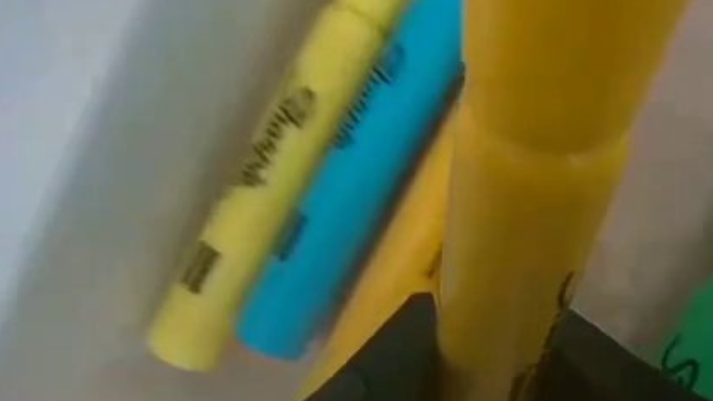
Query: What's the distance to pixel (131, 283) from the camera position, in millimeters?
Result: 160
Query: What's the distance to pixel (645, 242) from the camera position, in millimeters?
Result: 124
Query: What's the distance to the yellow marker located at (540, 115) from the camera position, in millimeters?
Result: 46
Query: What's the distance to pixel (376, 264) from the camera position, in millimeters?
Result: 125
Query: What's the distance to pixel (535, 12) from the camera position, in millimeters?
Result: 41
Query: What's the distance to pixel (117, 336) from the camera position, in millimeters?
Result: 163
